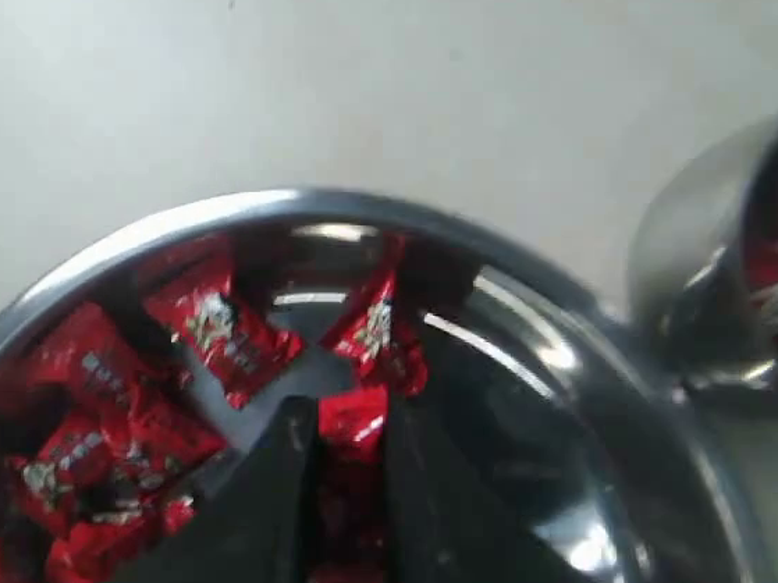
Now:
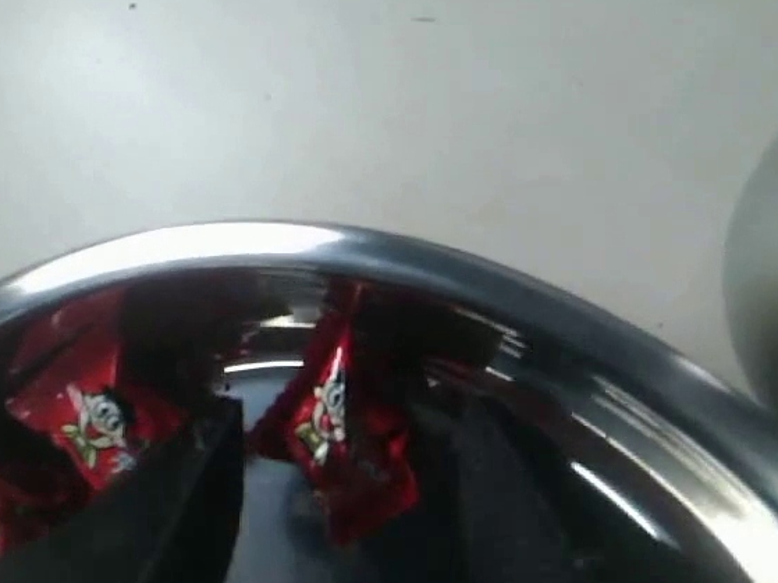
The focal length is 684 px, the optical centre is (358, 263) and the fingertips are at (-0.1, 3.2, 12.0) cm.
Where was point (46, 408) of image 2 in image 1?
[174, 307]
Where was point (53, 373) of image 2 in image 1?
[181, 283]
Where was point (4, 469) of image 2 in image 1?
[136, 348]
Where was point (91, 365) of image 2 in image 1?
[211, 280]
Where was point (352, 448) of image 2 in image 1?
[392, 350]
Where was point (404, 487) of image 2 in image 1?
[414, 380]
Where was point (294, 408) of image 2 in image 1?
[350, 317]
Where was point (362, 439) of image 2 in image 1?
[396, 345]
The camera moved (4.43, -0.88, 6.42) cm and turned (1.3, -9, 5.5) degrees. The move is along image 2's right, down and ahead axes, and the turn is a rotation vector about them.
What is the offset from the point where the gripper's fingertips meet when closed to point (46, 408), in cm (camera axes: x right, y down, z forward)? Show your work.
Same point in image 1: (174, 307)
Lens distortion: small
With the camera's turn undone = (174, 307) rotated by (-1.3, 9, -5.5) degrees = (291, 333)
Shift in x = 291 - 46 = 245 px
Pixels from centre = 291 - 358 = -67 px
Depth = (focal length × move right - pixels from centre × move ahead) / shift = (684 × 4.43 - (-67) × 6.42) / 245 = (3030.12 - (-430.14)) / 245 = 3460.26 / 245 = 14.1 cm
Right of the camera = (x - centre x) × depth / focal length = (46 - 358) × 14.1 / 684 = -6.4 cm
Down from the camera = (y - centre y) × depth / focal length = (408 - 263) × 14.1 / 684 = 3.0 cm
Offset = (right, down, depth) - fingertips = (-6.4, 3.0, 14.1) - (-0.1, 3.2, 12.0) = (-6.3, -0.2, 2.1) cm
Between the fingers? no
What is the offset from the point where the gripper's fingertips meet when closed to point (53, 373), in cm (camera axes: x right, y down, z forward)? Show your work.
Same point in image 1: (181, 283)
Lens distortion: small
With the camera's turn undone = (181, 283) rotated by (-1.3, 9, -5.5) degrees = (295, 309)
Shift in x = 295 - 53 = 242 px
Pixels from centre = 295 - 358 = -63 px
Depth = (focal length × move right - pixels from centre × move ahead) / shift = (684 × 4.43 - (-63) × 6.42) / 242 = (3030.12 - (-404.46)) / 242 = 3434.58 / 242 = 14.2 cm
Right of the camera = (x - centre x) × depth / focal length = (53 - 358) × 14.2 / 684 = -6.3 cm
Down from the camera = (y - centre y) × depth / focal length = (373 - 263) × 14.2 / 684 = 2.3 cm
Offset = (right, down, depth) - fingertips = (-6.3, 2.3, 14.2) - (-0.1, 3.2, 12.0) = (-6.2, -0.9, 2.2) cm
Between the fingers? no
